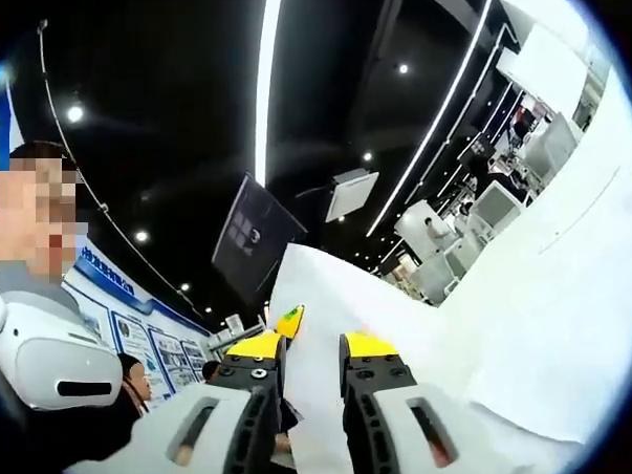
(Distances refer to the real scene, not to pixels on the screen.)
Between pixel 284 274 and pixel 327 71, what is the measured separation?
8.264 ft

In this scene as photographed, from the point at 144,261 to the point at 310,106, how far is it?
122.81 inches

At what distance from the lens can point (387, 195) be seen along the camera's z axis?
485.5cm

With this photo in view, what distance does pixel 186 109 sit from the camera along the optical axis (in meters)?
1.592

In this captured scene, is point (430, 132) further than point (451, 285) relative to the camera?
Yes

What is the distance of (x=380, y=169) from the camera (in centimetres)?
396.9

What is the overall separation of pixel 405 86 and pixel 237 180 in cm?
282.7

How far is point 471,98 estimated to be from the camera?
10.846 ft

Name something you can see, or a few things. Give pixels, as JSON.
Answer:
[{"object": "white table", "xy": [563, 327]}]

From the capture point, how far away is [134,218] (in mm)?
2026

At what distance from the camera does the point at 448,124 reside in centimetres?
383.8

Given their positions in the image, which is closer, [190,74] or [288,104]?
[190,74]

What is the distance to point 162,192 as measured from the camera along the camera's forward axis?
208.8 centimetres

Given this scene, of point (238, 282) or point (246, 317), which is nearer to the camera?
point (238, 282)

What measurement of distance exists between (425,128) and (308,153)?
258.5 cm

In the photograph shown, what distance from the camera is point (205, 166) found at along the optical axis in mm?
2205

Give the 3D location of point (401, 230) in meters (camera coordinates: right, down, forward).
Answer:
(2.437, -0.191, 5.937)

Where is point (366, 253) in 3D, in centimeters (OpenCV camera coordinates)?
(139.2, 45.0, 599.8)
